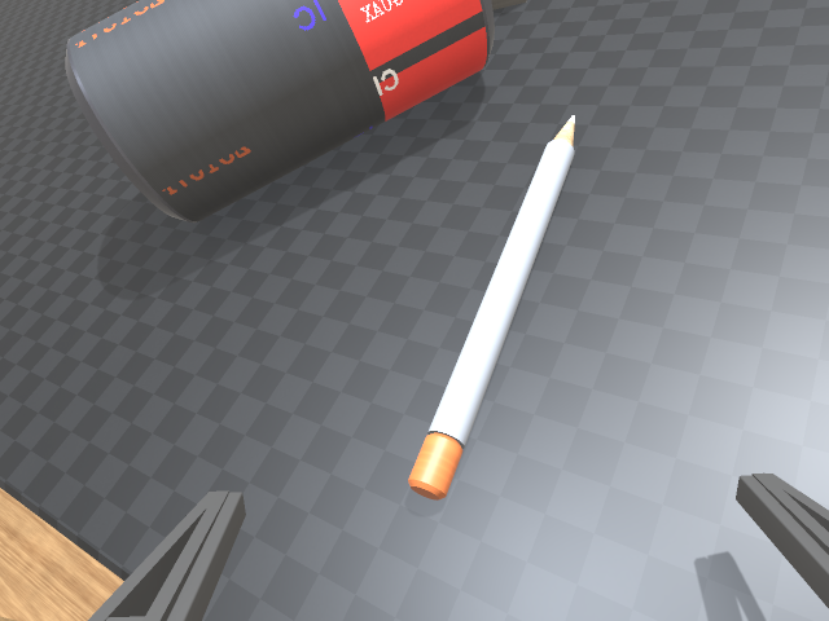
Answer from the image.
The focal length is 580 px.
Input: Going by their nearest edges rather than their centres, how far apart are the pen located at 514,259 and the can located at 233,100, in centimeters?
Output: 3.7 centimeters.
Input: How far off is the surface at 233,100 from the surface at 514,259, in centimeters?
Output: 9.3 centimeters.
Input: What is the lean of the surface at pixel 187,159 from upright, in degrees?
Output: 2 deg.
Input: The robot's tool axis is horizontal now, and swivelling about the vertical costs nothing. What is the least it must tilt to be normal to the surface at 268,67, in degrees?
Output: 22 deg.
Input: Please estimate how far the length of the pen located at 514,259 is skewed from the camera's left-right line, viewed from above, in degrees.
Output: 66 deg.
